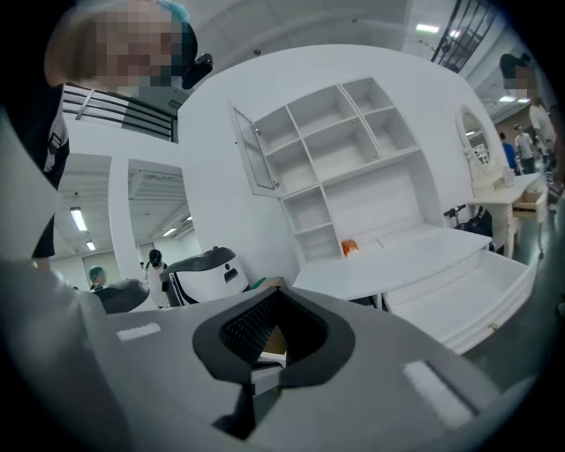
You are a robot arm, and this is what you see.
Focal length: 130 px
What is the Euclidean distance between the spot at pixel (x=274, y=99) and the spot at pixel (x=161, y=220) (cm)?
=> 526.3 cm
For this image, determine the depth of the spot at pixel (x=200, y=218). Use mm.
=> 1539 mm
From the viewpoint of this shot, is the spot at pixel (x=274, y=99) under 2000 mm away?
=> yes
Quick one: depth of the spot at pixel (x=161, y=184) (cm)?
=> 204.8 cm
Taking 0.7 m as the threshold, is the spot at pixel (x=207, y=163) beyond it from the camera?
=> yes
